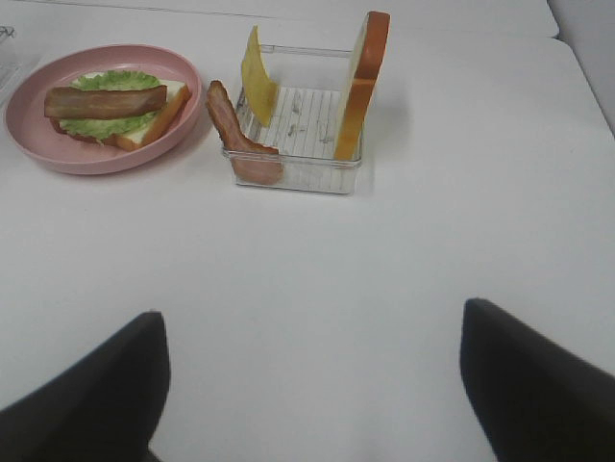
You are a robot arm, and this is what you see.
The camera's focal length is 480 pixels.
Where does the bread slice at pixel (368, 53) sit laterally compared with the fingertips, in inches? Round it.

To line the gripper up with the bread slice at pixel (368, 53), it needs to move 2 inches right.

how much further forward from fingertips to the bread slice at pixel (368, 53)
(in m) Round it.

Along where the gripper points, the separation between its tips and the bread slice at pixel (368, 53) is 0.33 metres.

